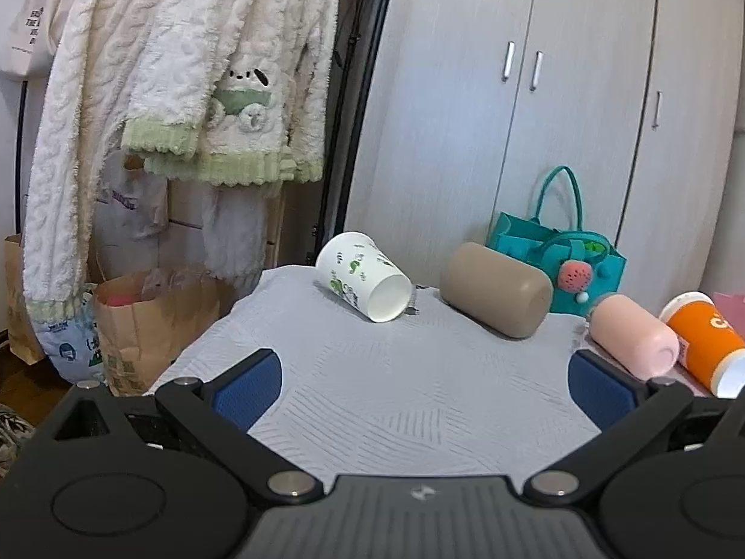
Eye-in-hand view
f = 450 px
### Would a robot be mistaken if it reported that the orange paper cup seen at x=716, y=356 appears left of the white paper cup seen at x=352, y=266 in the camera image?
yes

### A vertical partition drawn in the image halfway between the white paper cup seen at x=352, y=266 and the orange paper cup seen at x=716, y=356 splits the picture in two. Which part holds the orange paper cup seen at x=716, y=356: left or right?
right

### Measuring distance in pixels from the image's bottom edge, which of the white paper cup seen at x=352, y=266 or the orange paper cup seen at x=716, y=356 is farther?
the white paper cup

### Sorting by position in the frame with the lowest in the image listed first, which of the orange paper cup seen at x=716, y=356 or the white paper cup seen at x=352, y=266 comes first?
the orange paper cup

